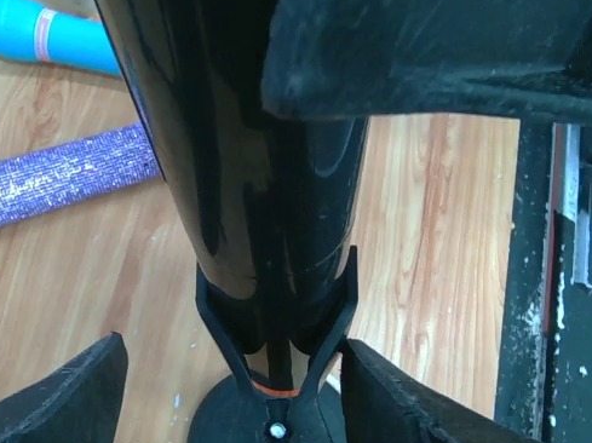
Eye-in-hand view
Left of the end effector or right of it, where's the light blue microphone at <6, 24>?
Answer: left
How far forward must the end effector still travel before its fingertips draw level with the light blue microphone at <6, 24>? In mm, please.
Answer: 302
